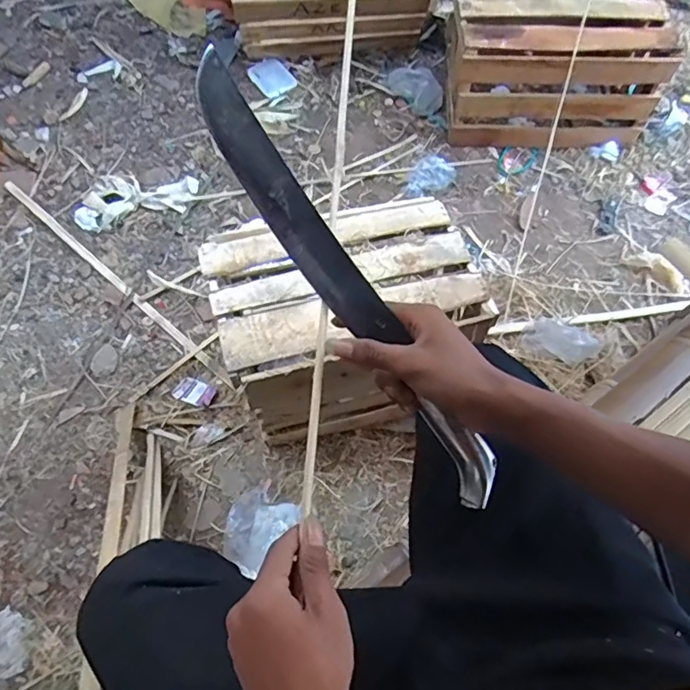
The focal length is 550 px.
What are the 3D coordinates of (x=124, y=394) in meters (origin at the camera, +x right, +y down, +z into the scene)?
(-0.556, 0.124, 1.386)

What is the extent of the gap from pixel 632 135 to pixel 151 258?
160.2 cm

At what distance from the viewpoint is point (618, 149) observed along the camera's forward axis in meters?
1.825

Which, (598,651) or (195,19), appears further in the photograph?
(195,19)

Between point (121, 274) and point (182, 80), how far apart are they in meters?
0.835

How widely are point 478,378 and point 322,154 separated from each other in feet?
5.068

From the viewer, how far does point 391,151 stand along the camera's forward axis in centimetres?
181.6

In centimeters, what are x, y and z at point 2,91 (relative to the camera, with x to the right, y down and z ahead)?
(-117.8, -87.2, 188.8)

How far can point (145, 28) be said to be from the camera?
207.0cm

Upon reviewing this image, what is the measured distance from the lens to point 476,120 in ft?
5.845

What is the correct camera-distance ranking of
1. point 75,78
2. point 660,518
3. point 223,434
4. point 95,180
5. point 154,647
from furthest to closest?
1. point 75,78
2. point 95,180
3. point 223,434
4. point 154,647
5. point 660,518

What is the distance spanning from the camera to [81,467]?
129.9cm

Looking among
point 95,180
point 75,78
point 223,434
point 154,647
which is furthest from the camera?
point 75,78

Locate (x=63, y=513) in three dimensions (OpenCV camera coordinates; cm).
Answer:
(-64.1, 38.4, 125.4)

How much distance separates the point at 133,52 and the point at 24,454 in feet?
4.939

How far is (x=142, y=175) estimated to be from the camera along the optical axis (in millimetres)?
1744

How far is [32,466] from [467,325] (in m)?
1.054

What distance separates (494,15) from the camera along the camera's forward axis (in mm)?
1591

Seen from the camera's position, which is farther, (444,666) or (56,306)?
(56,306)

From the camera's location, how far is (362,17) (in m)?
1.807

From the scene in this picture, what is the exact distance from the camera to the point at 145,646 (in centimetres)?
47.5

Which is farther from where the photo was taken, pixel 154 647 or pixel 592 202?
pixel 592 202

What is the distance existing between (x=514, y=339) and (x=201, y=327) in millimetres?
846
